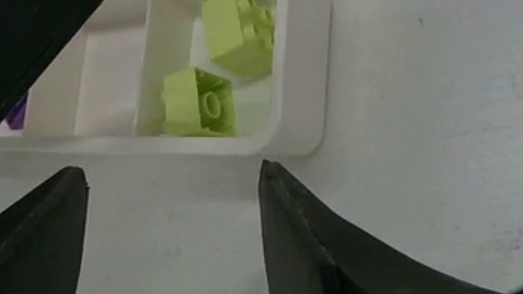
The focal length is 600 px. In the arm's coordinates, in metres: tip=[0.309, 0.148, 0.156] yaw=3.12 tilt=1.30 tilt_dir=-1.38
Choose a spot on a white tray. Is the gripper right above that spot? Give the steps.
White tray: pixel (94, 103)
Going straight down, the gripper lands at: (378, 231)
Error right in the picture ≈ -0.164 m
Error up in the picture ≈ 0.091 m
Picture right, in the arm's axes = (cos(yaw), sin(yaw)) = (cos(3.12), sin(3.12)) = (-1.000, 0.022)
Picture up, in the arm's axes = (-sin(yaw), cos(yaw)) = (-0.022, -1.000)
Move = error right × picture right + error up × picture up = -0.164 × (-1.000, 0.022) + 0.091 × (-0.022, -1.000) = (0.162, -0.095) m
Target = tip + move = (0.309, 0.148) + (0.162, -0.095) = (0.471, 0.053) m
Distance to move = √(0.162² + (-0.095)²) = 0.188 m
Lined up (within 0.02 m)? 0.188 ≥ 0.02, so no
